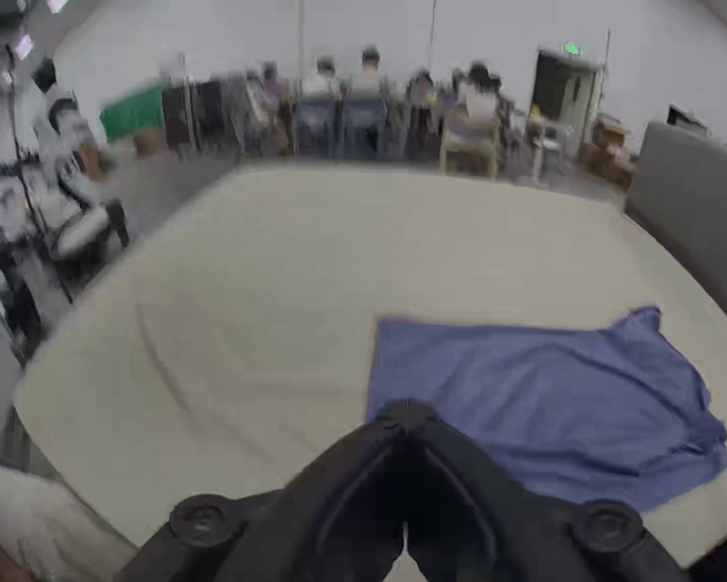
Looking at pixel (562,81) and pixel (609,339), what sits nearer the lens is pixel (609,339).
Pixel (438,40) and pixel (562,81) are 2.996 m apart.
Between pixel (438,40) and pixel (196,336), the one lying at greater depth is pixel (438,40).
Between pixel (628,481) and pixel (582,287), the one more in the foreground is pixel (628,481).
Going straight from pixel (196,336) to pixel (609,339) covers 0.890 m.
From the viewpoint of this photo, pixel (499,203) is 1.168 m away.
